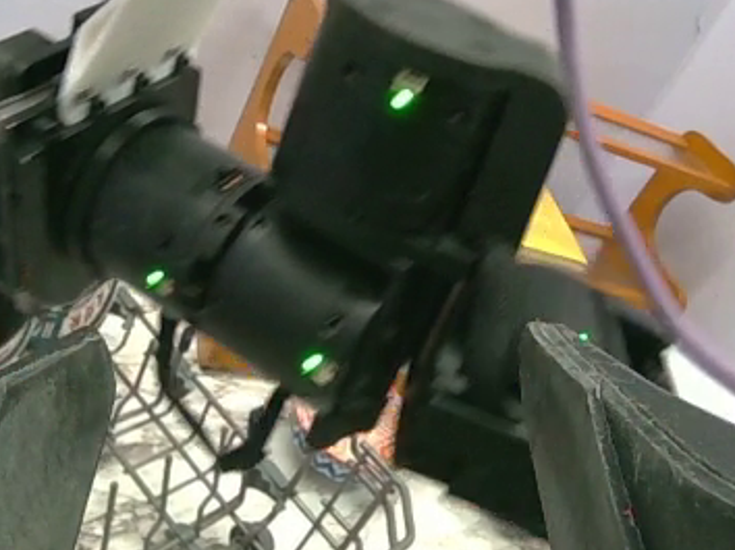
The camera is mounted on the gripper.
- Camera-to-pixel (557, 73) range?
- 212 mm
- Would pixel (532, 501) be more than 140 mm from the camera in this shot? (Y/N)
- Y
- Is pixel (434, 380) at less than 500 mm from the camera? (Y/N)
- Y
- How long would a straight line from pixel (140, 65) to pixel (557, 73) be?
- 129 mm
